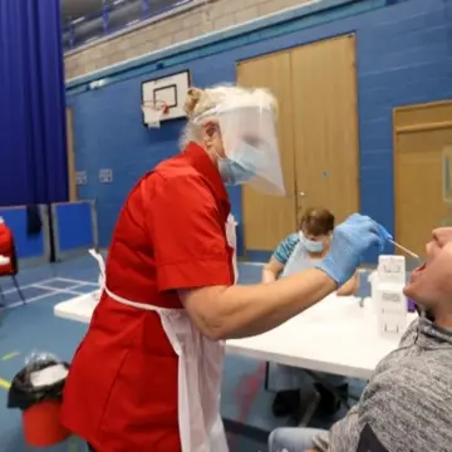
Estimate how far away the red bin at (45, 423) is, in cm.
165.3
